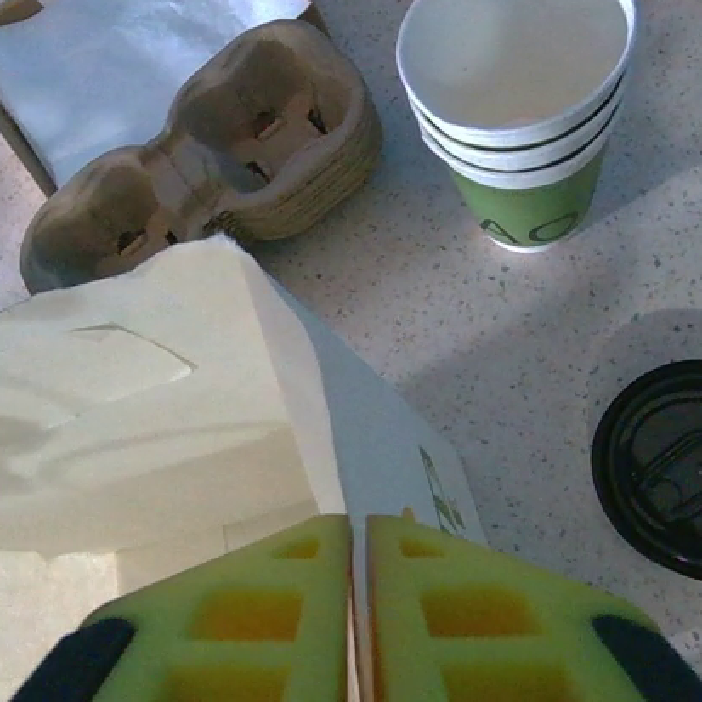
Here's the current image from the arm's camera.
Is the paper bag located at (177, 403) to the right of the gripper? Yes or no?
No
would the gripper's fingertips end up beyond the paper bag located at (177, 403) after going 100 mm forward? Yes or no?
Yes
